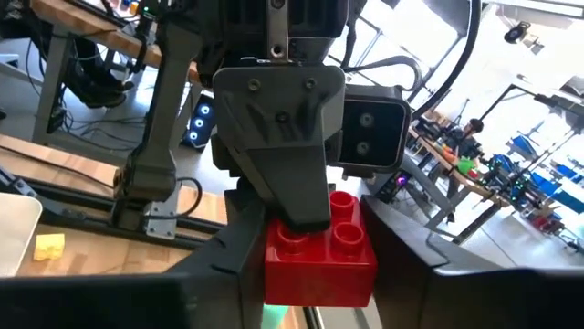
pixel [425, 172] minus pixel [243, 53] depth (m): 3.39
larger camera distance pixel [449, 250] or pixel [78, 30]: pixel [78, 30]
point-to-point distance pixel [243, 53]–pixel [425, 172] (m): 3.76
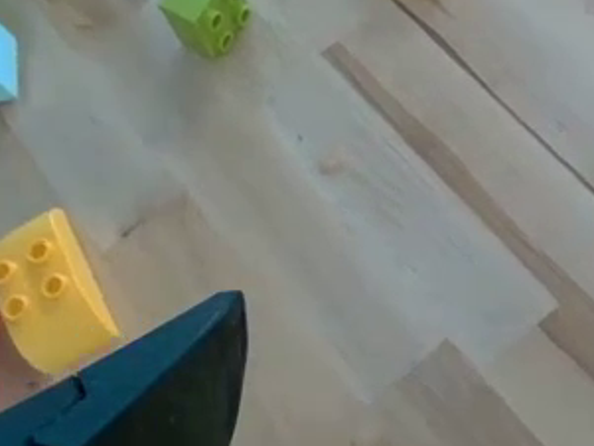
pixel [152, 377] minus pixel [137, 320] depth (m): -0.20
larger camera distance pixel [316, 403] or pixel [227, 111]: pixel [227, 111]
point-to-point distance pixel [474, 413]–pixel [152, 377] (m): 0.20
